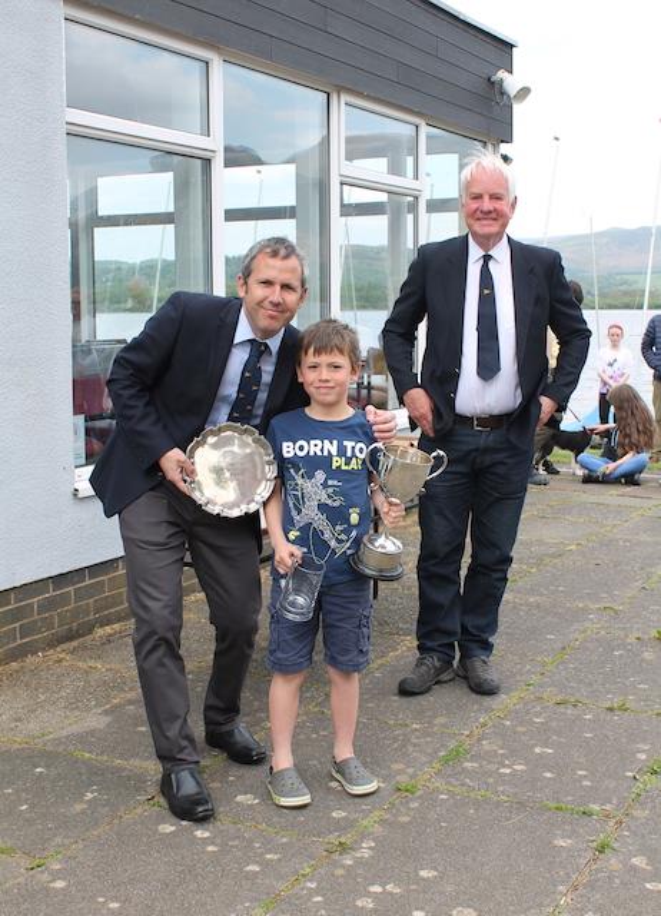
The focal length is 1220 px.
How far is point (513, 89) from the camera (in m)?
10.273
